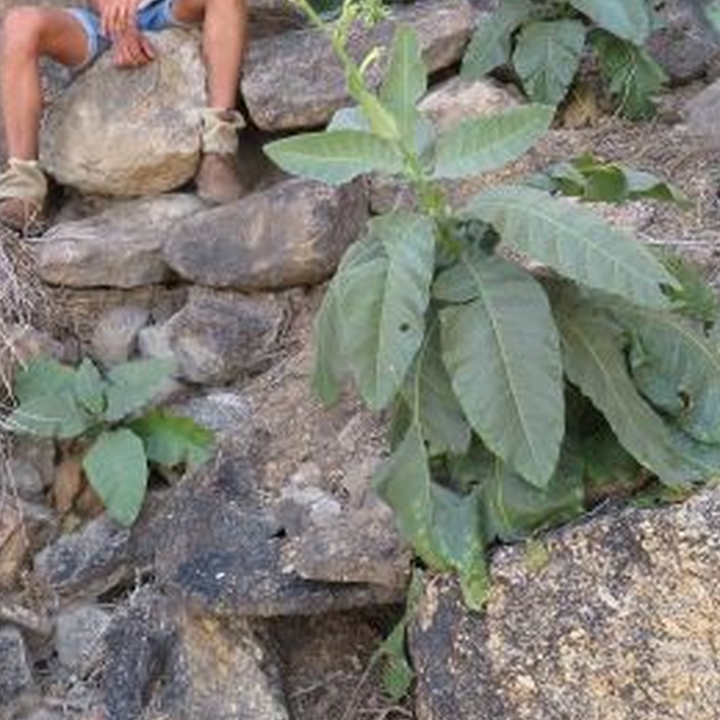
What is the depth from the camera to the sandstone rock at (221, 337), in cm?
313.9
